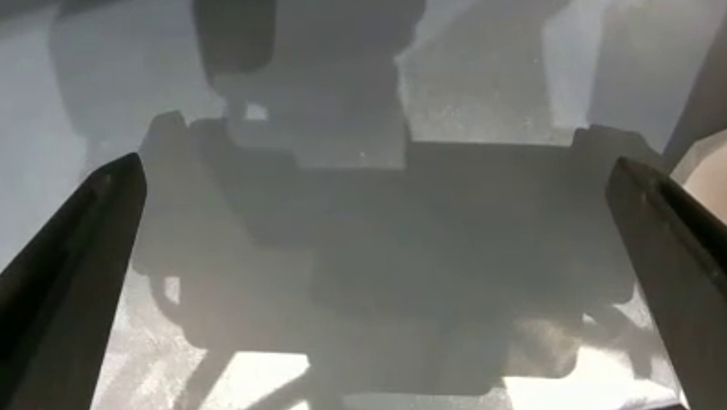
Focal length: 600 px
Q1. The spot at pixel (713, 318) — depth?
A) 93mm
B) 66mm
A1. A)

Q2. i need the depth for the spot at pixel (527, 157)
A) 44mm
B) 142mm
C) 256mm
D) 79mm
A2. B)

Q3. Say which is more distant from the camera: the spot at pixel (536, 405) or the spot at pixel (722, 328).
A) the spot at pixel (536, 405)
B) the spot at pixel (722, 328)
A3. A)

Q4. How far is the spot at pixel (656, 245) from where the picture was taken?
A) 62mm
B) 351mm
C) 111mm
D) 197mm
A4. C)

Q5. Where along the depth axis is the spot at pixel (85, 13), counting from the camera?
A) 245mm
B) 135mm
C) 445mm
D) 808mm
A5. B)

Q6. How much is the distance from the spot at pixel (527, 157) to the spot at pixel (713, 318)?
A) 26mm
B) 59mm
C) 39mm
D) 87mm
A6. B)

Q7. Estimate how far the spot at pixel (85, 13) lies from the spot at pixel (656, 245) in the physical scene.
A) 38mm
B) 70mm
C) 129mm
A7. C)

